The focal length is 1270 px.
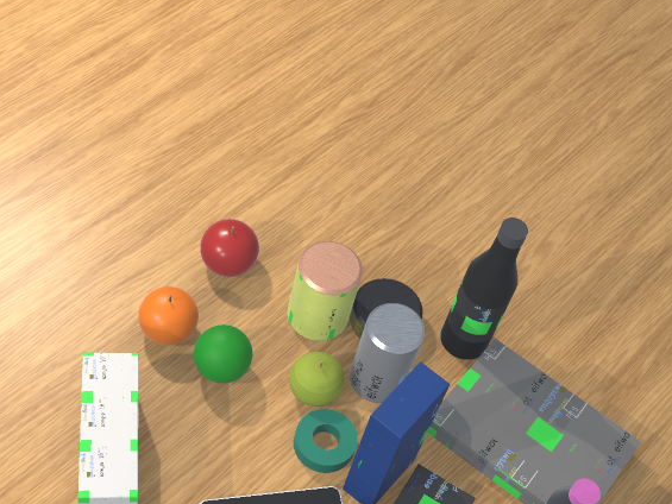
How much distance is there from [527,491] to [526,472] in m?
0.022

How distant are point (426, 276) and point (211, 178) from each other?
0.303m

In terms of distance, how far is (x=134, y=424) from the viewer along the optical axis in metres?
1.323

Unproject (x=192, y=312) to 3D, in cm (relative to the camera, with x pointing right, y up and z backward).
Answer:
(-16.4, -6.8, -145.5)

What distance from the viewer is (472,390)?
148.0 cm

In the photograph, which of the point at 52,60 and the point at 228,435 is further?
the point at 52,60

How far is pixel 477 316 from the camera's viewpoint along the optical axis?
1461 mm

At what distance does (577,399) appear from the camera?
4.904 ft

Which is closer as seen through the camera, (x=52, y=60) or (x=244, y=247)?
(x=244, y=247)

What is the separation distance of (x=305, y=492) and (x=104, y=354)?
0.265 m

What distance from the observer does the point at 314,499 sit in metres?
1.393

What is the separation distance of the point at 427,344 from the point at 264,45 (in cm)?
51.4

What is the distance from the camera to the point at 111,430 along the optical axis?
131.5 centimetres

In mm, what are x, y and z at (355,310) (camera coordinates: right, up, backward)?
(23, -70, -1515)

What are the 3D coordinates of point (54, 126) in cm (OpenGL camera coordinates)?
(-36.0, 16.1, -164.4)

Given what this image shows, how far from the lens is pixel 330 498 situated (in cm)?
139.7

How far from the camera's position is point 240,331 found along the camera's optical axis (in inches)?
57.05

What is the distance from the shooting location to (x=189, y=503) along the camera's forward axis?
137.7 cm

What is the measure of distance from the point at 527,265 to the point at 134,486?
611mm

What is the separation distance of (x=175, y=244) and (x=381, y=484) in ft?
1.370
